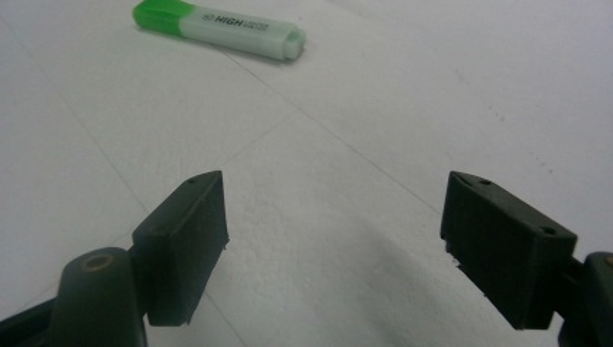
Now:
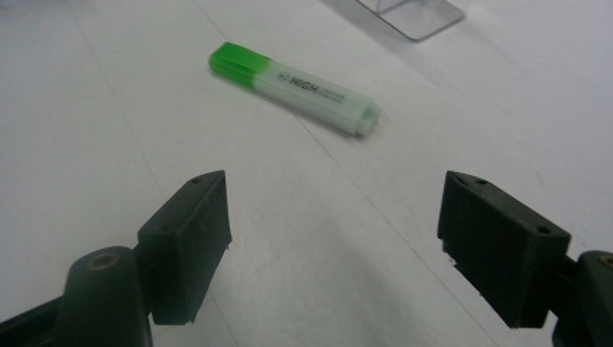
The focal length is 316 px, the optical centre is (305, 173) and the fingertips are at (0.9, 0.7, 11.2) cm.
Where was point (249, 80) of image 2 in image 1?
[175, 27]
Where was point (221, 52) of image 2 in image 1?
[145, 4]
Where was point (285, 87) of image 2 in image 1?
[211, 26]
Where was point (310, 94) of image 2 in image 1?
[235, 28]
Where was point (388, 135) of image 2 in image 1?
[316, 58]
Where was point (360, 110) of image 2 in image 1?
[284, 34]
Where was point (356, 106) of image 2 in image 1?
[280, 31]
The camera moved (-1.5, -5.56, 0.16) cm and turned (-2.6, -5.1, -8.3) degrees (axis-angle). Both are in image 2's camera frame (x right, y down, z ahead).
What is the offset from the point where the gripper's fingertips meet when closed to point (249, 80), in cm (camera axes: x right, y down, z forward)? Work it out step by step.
Match in image 1: (175, 27)
Lens distortion: small
Without the rotation = (175, 27) rotated by (2.6, 5.1, 8.3) degrees = (227, -1)
Disparity in y = -1 - 80 = -81 px
Pixels from centre = -1 - 173 = -174 px
Depth = (focal length * move down - pixels from centre * move ahead) / disparity = (316 * (-5.56) - (-174) * 0.16) / (-81) = (-1756.96 - (-27.84)) / (-81) = -1729.12 / (-81) = 21.3 cm
Right of the camera = (x - centre x) * depth / focal length = (249 - 305) * 21.3 / 316 = -3.8 cm
Down from the camera = (y - centre y) * depth / focal length = (80 - 173) * 21.3 / 316 = -6.3 cm
Offset = (right, down, depth) - fingertips = (-3.8, -6.3, 21.3) - (0.9, 0.7, 11.2) = (-4.7, -7.0, 10.1) cm
Between the fingers? no
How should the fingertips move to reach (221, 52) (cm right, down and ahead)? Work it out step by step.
Match in image 1: (145, 4)
Lens distortion: small
Without the rotation = (145, 4) rotated by (2.6, 5.1, 8.3) degrees = (201, -28)
Disparity in y = -28 - 52 = -80 px
Pixels from centre = -28 - 173 = -201 px
Depth = (focal length * move down - pixels from centre * move ahead) / disparity = (316 * (-5.56) - (-201) * 0.16) / (-80) = (-1756.96 - (-32.16)) / (-80) = -1724.8 / (-80) = 21.6 cm
Right of the camera = (x - centre x) * depth / focal length = (221 - 305) * 21.6 / 316 = -5.7 cm
Down from the camera = (y - centre y) * depth / focal length = (52 - 173) * 21.6 / 316 = -8.3 cm
Offset = (right, down, depth) - fingertips = (-5.7, -8.3, 21.6) - (0.9, 0.7, 11.2) = (-6.6, -9.0, 10.4) cm
Between the fingers? no
